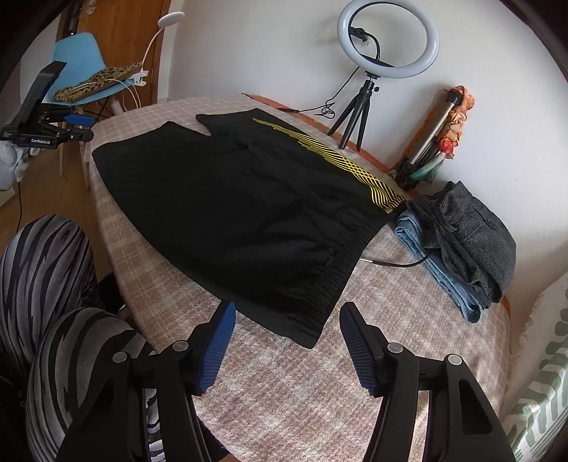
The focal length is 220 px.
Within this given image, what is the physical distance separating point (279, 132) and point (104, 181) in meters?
0.389

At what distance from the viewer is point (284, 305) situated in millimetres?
191

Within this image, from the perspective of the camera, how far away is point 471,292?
263 millimetres

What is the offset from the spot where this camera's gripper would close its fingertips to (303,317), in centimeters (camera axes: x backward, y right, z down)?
(-5.4, 1.4, 2.6)

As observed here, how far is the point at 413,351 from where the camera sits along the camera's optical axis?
0.710 ft

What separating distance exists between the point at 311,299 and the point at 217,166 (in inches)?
9.15

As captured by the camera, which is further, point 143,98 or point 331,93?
point 143,98

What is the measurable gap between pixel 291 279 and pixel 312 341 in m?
0.069

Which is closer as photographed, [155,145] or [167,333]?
[167,333]

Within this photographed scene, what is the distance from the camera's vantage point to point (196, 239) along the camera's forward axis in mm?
225

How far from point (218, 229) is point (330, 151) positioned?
13.40 inches

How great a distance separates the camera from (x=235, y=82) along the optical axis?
79.6 centimetres

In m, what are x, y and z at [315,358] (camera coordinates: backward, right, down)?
(-0.189, 0.027, 0.108)

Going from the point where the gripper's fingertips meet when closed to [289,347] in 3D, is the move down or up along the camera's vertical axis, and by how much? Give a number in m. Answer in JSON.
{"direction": "down", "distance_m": 0.059}

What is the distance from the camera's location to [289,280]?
22.0cm

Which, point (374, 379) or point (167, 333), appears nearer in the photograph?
point (374, 379)

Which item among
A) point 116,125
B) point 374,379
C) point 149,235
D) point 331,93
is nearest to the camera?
point 374,379

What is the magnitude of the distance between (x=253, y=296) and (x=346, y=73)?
0.664 m

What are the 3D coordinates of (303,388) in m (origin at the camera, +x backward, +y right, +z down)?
(-0.168, 0.015, 0.129)

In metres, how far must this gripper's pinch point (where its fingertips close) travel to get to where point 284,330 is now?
0.062

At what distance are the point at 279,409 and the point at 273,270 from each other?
13.8cm

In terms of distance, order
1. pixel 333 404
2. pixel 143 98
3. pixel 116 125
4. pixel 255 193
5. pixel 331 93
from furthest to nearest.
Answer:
pixel 143 98
pixel 331 93
pixel 116 125
pixel 255 193
pixel 333 404

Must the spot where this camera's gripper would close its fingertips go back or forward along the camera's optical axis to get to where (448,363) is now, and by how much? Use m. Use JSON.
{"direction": "back", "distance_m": 0.073}

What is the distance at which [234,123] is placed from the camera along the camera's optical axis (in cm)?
44.4

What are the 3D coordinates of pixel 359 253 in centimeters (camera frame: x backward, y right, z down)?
(-27.3, 9.4, 0.9)

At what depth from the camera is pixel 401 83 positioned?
1.295ft

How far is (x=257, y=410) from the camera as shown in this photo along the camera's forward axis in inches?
5.76
